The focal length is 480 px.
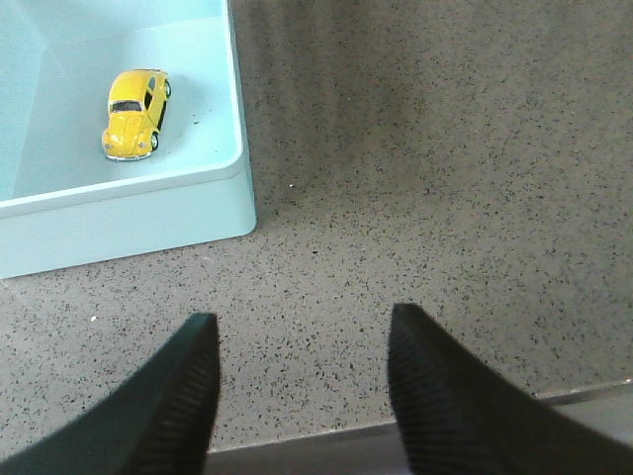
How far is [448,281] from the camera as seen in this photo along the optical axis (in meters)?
0.367

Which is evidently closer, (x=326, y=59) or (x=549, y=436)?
(x=549, y=436)

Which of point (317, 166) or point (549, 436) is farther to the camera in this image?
point (317, 166)

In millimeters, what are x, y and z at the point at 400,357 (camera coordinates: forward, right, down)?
(108, 18, 31)

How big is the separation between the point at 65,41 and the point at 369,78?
352mm

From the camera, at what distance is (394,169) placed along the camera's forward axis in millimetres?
428

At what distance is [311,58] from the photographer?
516 millimetres

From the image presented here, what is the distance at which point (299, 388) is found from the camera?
0.336m

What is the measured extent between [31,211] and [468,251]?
1.025 ft

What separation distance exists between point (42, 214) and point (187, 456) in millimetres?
293

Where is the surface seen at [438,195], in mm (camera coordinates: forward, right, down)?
(409, 102, -17)

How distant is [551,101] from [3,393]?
512 mm

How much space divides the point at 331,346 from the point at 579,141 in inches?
10.98

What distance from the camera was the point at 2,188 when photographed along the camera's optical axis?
0.445 meters

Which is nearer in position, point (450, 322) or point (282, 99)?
point (450, 322)

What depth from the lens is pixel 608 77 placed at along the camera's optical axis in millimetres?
460

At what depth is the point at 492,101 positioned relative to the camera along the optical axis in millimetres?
458

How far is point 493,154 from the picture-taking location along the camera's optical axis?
426 mm

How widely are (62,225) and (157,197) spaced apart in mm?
73

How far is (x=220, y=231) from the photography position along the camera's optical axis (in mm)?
387

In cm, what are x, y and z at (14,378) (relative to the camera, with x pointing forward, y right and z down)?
(36.0, -22.3, 12.0)

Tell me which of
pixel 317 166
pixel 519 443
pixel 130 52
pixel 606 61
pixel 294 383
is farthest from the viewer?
pixel 130 52

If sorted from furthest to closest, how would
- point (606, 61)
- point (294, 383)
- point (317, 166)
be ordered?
point (606, 61)
point (317, 166)
point (294, 383)
